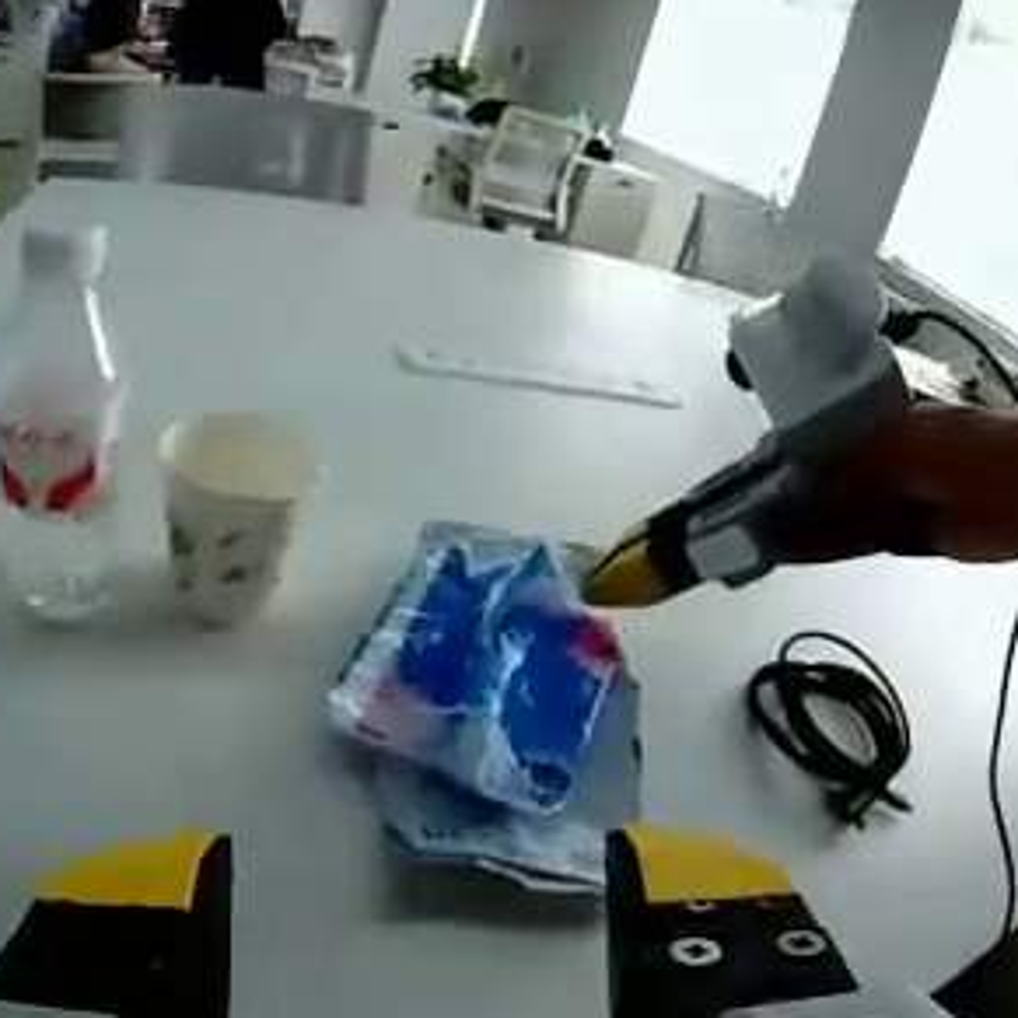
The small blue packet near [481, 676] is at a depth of 31 cm.
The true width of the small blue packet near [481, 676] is 11 cm.
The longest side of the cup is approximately 10 cm.
